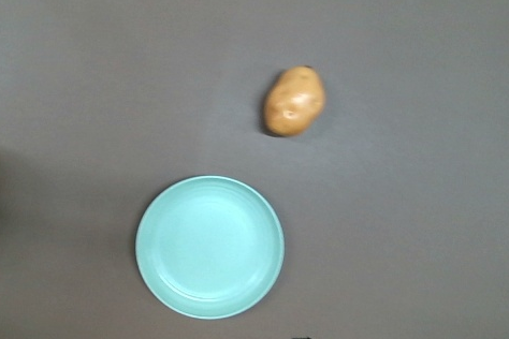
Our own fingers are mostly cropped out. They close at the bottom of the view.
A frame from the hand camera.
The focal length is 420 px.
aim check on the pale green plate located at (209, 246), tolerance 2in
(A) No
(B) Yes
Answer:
A
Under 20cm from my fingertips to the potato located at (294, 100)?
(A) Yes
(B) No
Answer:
B
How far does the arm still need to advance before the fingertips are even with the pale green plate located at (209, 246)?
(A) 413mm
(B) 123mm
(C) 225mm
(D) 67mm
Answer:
A
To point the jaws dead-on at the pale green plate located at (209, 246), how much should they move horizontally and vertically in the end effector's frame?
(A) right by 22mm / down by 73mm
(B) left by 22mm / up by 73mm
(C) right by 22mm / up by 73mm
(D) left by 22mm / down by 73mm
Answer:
A
